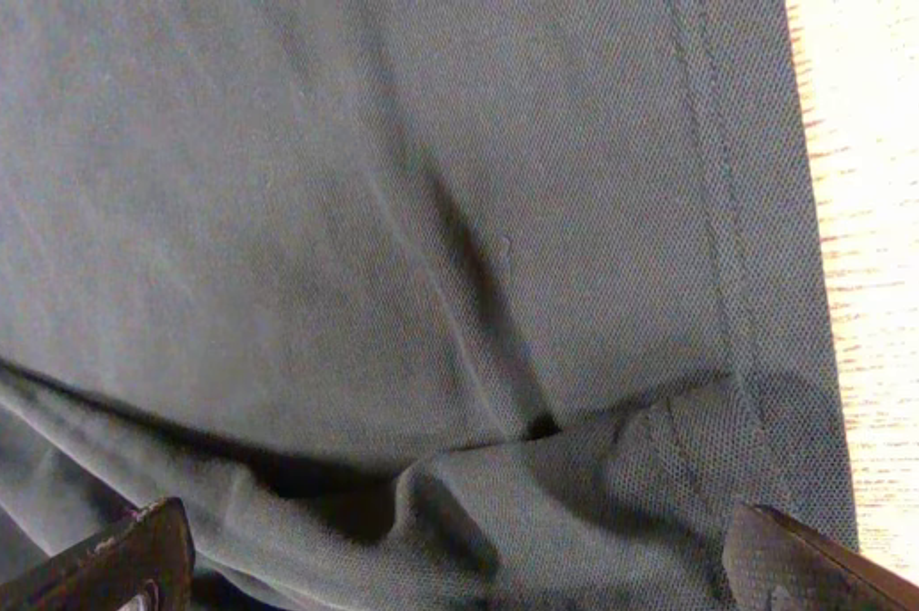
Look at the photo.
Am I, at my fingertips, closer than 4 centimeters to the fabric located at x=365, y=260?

nope

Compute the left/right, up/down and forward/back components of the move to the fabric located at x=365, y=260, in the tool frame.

left: 2.9 centimeters, up: 2.1 centimeters and forward: 7.5 centimeters

